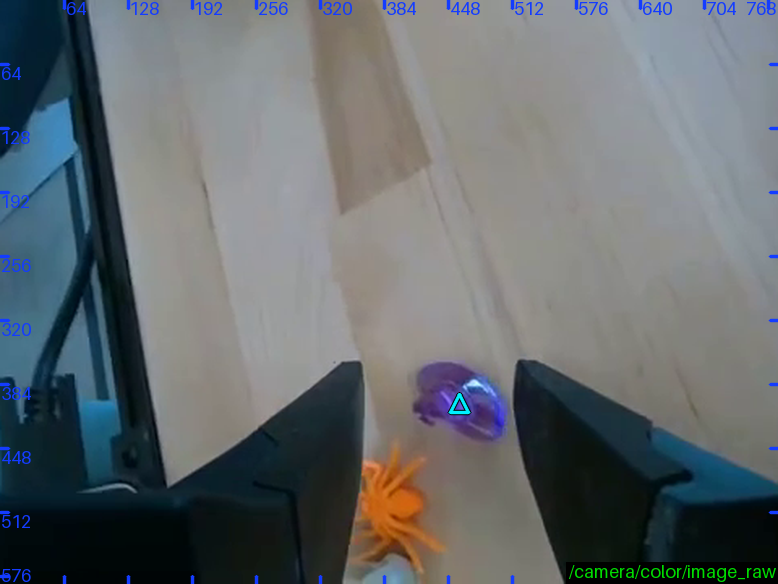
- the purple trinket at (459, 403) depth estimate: 13 centimeters
